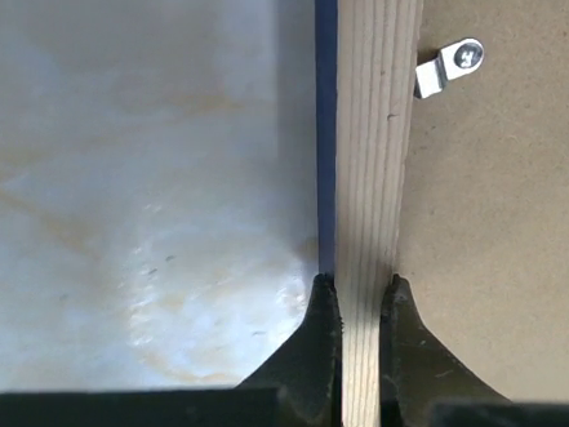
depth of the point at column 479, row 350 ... 0.192 metres
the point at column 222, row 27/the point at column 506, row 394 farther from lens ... the point at column 506, row 394
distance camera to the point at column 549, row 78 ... 0.126 metres
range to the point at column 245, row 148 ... 0.127 metres
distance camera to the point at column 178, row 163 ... 0.127 metres
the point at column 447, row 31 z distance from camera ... 0.115 metres
